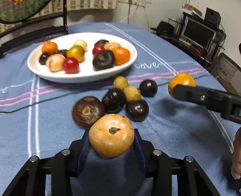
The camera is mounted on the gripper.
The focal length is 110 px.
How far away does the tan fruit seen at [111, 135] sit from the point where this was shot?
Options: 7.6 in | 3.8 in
3.8 in
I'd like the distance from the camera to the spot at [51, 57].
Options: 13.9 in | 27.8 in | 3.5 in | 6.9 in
6.9 in
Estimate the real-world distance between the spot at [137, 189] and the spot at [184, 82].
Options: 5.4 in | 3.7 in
5.4 in
